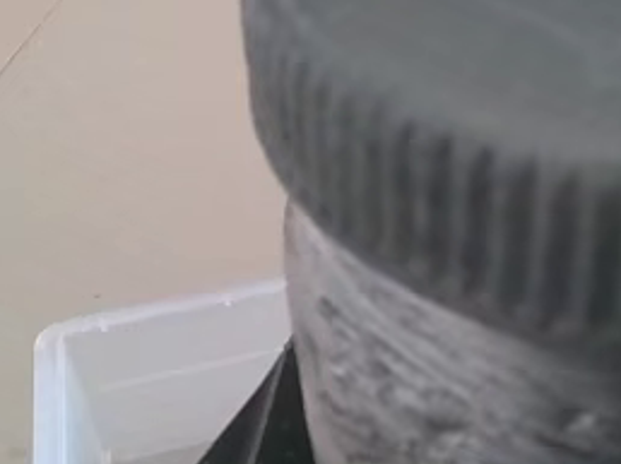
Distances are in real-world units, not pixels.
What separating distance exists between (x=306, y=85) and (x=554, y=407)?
0.078 ft

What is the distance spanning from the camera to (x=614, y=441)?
0.06m

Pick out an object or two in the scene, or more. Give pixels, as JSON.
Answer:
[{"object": "box", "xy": [114, 448]}]

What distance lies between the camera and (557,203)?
4.7cm

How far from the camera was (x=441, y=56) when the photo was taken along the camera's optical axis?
0.176ft

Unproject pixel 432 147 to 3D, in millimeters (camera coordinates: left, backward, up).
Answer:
(-6, -50, 4)

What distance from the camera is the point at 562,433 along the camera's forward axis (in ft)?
0.18

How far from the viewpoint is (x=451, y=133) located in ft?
0.16

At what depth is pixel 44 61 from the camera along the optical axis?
21.10 inches

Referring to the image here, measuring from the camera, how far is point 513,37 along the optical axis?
5.5cm

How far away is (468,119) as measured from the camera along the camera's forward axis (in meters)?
0.05

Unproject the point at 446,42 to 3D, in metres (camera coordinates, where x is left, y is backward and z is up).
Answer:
(-0.008, -0.055, 0.011)
